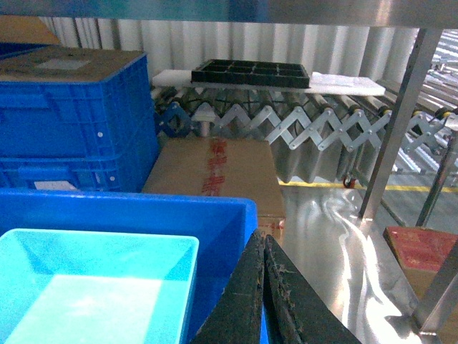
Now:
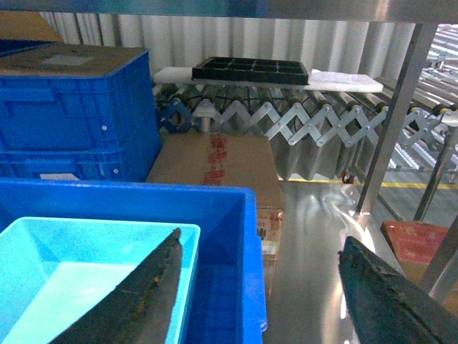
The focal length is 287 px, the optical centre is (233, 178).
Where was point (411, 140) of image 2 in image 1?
[414, 144]
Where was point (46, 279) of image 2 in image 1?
[39, 292]
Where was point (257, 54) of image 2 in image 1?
[258, 57]
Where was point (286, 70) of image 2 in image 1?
[287, 73]
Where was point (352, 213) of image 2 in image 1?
[354, 219]
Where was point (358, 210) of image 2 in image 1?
[360, 216]
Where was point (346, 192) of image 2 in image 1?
[348, 197]
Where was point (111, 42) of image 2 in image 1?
[110, 45]
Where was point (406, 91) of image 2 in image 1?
[410, 96]
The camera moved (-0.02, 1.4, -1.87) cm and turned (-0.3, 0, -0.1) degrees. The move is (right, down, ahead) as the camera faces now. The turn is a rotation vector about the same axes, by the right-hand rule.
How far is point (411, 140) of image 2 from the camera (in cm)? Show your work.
Match in image 1: (414, 144)
Lens distortion: small
With the camera's turn undone = (414, 144) rotated by (0.3, 0, 0.1) degrees = (414, 143)
Parallax in x = 414 − 411 = 3 px, too small to triangulate
Estimated depth ≈ 109.7 cm
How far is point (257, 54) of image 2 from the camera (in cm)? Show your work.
Match in image 1: (258, 57)
Lens distortion: small
With the camera's turn undone = (258, 57) rotated by (0.3, 0, 0.1) degrees = (258, 55)
Parallax in x = 258 − 257 = 1 px, too small to triangulate
Estimated depth ≈ 159.7 cm
